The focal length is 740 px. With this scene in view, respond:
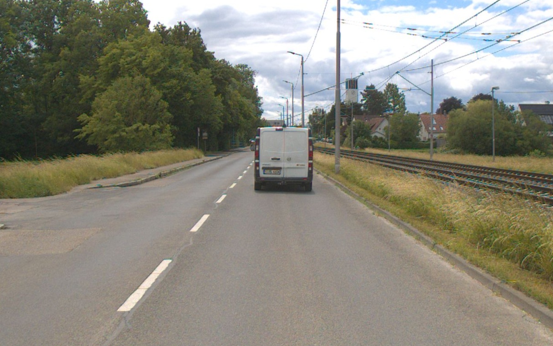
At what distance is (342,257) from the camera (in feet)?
33.1

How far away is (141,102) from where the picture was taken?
72.6 meters

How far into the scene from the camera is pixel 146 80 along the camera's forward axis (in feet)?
250

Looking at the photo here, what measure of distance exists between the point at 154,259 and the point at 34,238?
350 cm

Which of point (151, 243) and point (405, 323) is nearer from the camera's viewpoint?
point (405, 323)

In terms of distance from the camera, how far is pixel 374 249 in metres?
10.7

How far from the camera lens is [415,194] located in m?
13.9

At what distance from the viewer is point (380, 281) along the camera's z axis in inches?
323

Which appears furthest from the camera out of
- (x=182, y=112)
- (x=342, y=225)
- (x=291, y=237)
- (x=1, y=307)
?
(x=182, y=112)

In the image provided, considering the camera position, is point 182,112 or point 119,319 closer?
point 119,319

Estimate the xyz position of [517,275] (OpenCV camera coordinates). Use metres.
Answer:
(2.61, 1.06, 7.98)

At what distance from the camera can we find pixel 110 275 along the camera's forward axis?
889 centimetres

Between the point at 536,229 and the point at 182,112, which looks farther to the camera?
the point at 182,112

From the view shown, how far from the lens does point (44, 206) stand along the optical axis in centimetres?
1963

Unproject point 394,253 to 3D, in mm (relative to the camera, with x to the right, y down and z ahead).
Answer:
(1699, 1090, 10582)

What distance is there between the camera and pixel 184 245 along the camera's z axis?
11.0 meters

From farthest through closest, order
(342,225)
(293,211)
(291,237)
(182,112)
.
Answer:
(182,112) → (293,211) → (342,225) → (291,237)

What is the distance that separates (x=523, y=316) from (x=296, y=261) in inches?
138

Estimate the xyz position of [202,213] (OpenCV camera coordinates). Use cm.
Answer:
(-159, 82, 1590)

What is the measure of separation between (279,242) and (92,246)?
284 cm

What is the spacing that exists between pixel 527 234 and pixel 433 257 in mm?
2002

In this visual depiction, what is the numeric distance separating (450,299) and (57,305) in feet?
12.5

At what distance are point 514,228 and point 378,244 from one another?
115 inches
